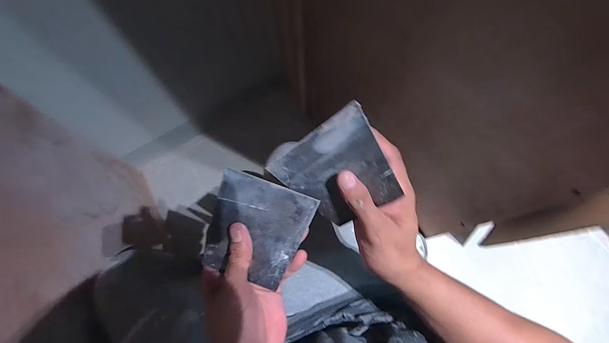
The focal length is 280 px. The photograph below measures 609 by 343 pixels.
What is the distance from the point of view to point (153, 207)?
0.965 m

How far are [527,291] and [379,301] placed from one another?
0.847 metres

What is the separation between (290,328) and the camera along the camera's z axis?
0.398 metres

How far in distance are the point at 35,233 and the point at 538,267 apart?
52.55 inches

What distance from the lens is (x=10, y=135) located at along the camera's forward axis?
52.1cm

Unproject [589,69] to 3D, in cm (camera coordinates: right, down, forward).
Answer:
(27.9, -10.0, 27.4)

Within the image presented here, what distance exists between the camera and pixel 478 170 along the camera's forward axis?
17.46 inches

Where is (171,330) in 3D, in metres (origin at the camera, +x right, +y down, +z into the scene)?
(-0.194, 0.232, 0.408)

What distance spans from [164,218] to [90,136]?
0.352 metres

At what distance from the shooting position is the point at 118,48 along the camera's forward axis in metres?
0.693

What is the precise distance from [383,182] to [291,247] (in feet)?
0.354

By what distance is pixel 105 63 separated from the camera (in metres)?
0.678

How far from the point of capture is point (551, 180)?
0.346 m

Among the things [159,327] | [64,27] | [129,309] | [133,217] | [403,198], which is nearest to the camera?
[403,198]

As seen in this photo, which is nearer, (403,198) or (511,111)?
(403,198)

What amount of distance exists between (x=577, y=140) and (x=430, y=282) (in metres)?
0.220

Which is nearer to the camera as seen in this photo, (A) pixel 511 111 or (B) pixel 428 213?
(A) pixel 511 111

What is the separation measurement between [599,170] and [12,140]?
884 millimetres

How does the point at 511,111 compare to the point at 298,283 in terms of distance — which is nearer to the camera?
the point at 511,111

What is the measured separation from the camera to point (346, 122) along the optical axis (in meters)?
0.241

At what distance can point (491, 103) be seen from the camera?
14.87 inches

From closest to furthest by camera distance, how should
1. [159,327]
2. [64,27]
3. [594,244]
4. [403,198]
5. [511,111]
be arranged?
[403,198] < [511,111] < [159,327] < [64,27] < [594,244]

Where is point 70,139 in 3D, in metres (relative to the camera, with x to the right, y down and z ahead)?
(-0.564, -0.078, 0.675)
